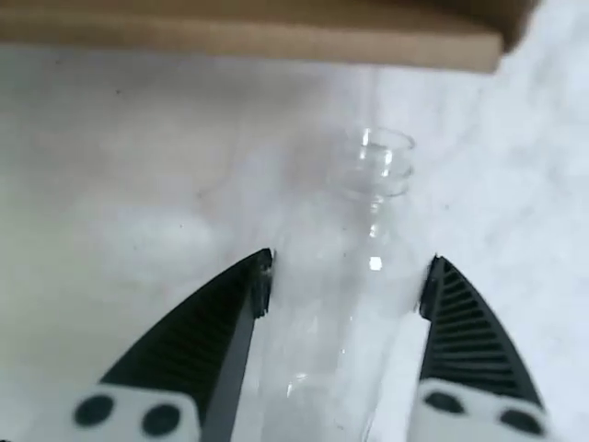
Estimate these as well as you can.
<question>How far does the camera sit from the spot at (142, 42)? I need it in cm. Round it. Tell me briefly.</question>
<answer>From the viewpoint of this photo, the spot at (142, 42) is 7 cm away.</answer>
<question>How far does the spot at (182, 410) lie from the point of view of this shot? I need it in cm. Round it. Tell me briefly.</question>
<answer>The spot at (182, 410) is at a depth of 7 cm.</answer>
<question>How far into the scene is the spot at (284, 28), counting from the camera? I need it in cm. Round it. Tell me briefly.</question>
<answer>Measured from the camera, the spot at (284, 28) is 6 cm away.</answer>
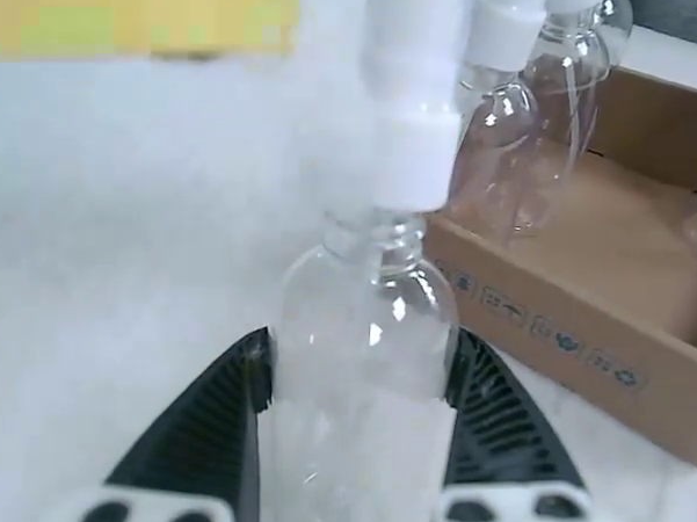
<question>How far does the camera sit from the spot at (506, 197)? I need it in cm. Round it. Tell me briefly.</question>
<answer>From the viewpoint of this photo, the spot at (506, 197) is 20 cm away.</answer>
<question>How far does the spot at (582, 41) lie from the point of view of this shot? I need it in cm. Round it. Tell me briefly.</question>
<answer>The spot at (582, 41) is at a depth of 20 cm.</answer>
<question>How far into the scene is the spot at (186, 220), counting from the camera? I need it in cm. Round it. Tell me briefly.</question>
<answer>Measured from the camera, the spot at (186, 220) is 29 cm away.</answer>
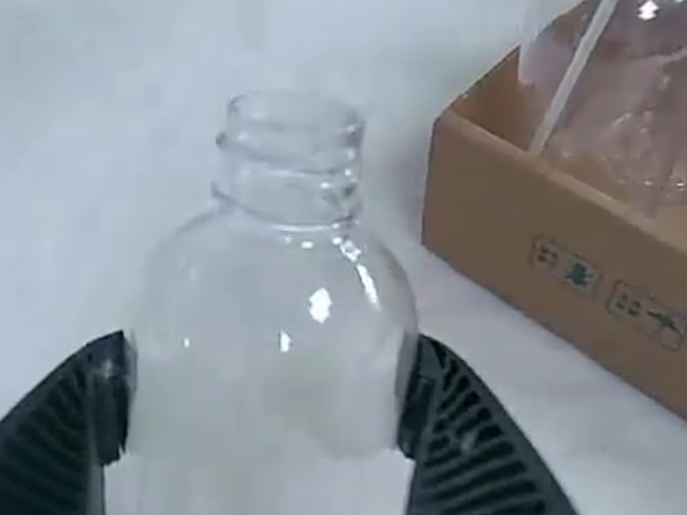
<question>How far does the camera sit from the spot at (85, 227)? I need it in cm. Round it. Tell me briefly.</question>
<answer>From the viewpoint of this photo, the spot at (85, 227) is 26 cm away.</answer>
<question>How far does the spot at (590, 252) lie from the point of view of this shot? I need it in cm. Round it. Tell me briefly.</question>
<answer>The spot at (590, 252) is at a depth of 20 cm.</answer>
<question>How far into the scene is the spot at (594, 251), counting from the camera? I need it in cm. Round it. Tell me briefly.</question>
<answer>Measured from the camera, the spot at (594, 251) is 20 cm away.</answer>
